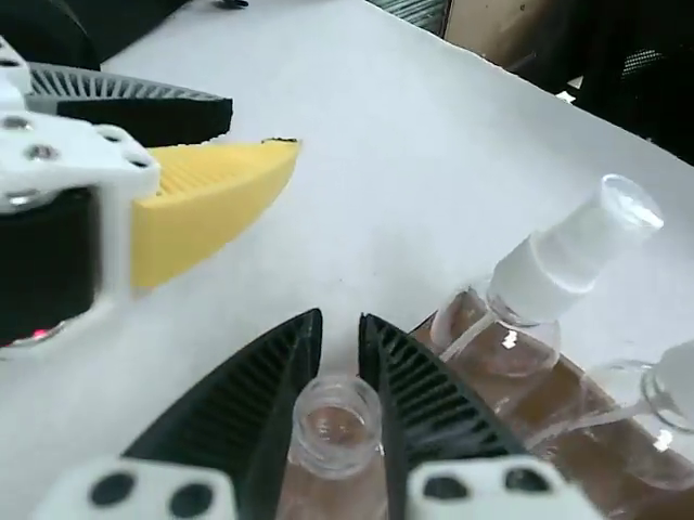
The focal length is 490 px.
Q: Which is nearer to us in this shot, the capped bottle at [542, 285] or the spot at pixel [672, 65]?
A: the capped bottle at [542, 285]
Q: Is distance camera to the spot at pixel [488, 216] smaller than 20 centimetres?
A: no
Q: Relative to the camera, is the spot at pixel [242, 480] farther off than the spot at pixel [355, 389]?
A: no
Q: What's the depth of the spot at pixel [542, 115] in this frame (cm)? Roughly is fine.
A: 42 centimetres
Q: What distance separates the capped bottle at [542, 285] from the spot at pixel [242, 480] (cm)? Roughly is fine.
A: 9 centimetres
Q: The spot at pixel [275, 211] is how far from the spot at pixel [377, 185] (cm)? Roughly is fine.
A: 8 centimetres
